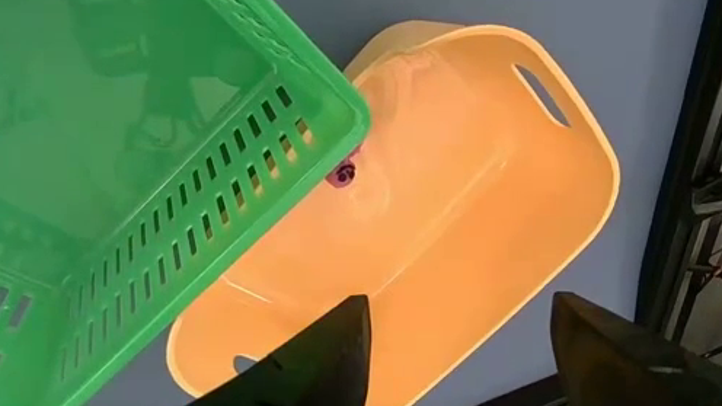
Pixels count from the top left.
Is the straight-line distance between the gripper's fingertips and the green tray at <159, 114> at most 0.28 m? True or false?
true
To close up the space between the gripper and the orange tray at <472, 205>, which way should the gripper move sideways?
right
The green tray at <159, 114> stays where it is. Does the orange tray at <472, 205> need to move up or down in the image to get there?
up
